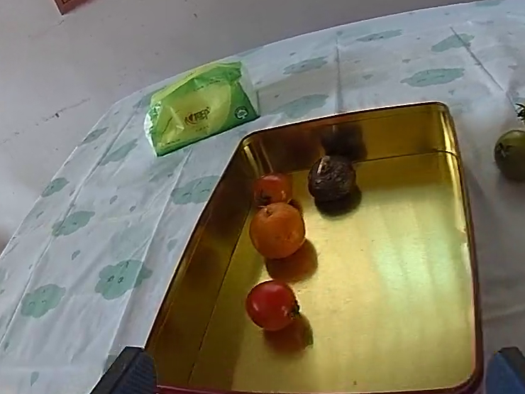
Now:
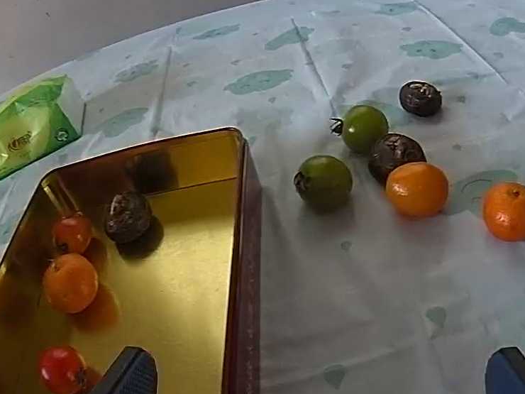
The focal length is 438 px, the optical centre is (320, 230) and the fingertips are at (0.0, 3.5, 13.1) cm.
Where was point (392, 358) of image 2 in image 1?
out of view
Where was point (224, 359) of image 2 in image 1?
[472, 280]
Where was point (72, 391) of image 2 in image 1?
[281, 324]
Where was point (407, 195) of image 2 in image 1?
out of view
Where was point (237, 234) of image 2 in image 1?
[465, 180]
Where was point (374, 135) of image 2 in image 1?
out of view
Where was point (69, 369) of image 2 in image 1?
[284, 303]
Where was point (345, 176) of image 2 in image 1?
out of view
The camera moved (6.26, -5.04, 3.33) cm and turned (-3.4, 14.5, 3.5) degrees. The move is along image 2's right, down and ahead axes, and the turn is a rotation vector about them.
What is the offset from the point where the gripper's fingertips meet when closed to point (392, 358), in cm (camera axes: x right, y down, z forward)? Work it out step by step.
In image 1: out of view, so can't triangulate
Depth: about 22.0 cm
Right of the camera: about 3.8 cm
Down from the camera: about 6.7 cm
From the fingertips = (right, down, depth) - fingertips = (3.8, 6.7, 22.0) - (0.0, 3.5, 13.1) = (3.8, 3.2, 8.9) cm
Between the fingers? no
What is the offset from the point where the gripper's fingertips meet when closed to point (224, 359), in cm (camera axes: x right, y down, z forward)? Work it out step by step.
In image 1: (472, 280)
Lens distortion: too large to triangulate
Depth: about 17.9 cm
Right of the camera: about -4.1 cm
Down from the camera: about 5.5 cm
From the fingertips = (right, down, depth) - fingertips = (-4.1, 5.5, 17.9) - (0.0, 3.5, 13.1) = (-4.1, 2.0, 4.8) cm
Between the fingers? no
